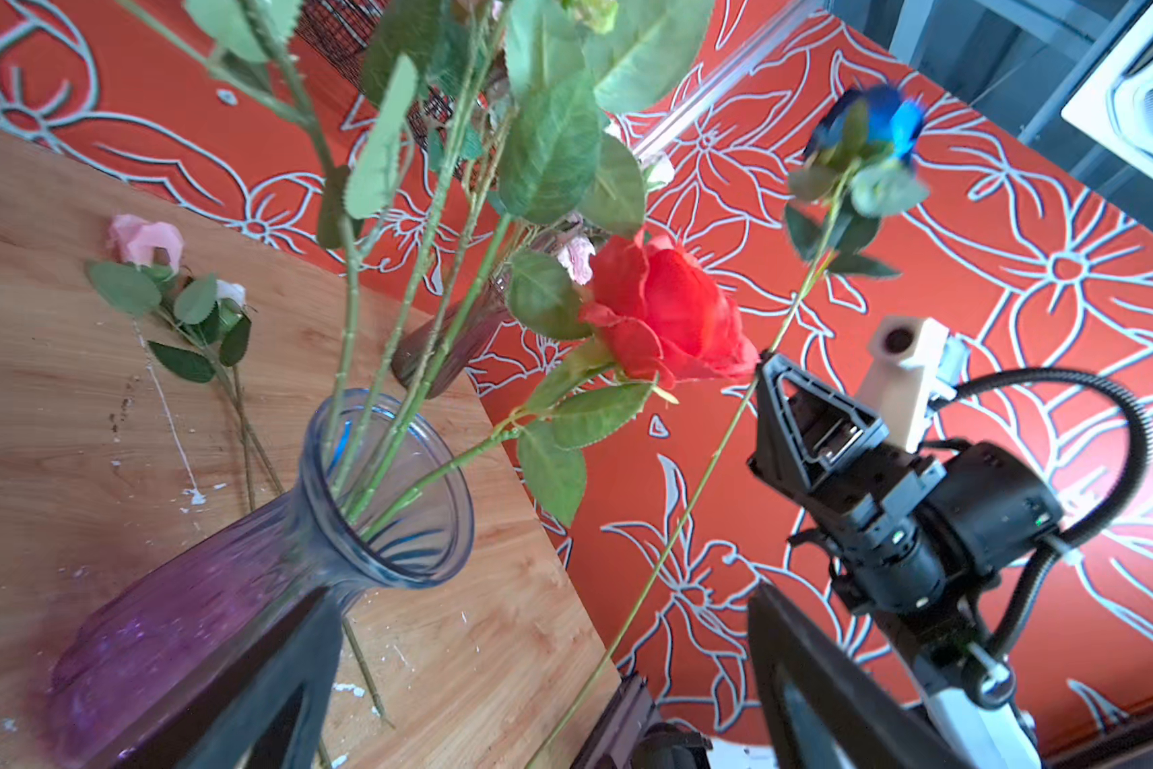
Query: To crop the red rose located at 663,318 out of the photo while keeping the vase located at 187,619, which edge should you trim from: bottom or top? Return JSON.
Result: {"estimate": "top"}
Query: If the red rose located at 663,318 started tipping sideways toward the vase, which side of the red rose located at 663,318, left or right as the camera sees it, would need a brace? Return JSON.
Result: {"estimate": "left"}
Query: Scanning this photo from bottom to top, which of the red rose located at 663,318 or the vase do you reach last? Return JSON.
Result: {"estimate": "the red rose"}
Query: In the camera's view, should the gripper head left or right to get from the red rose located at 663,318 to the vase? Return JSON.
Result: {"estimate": "left"}
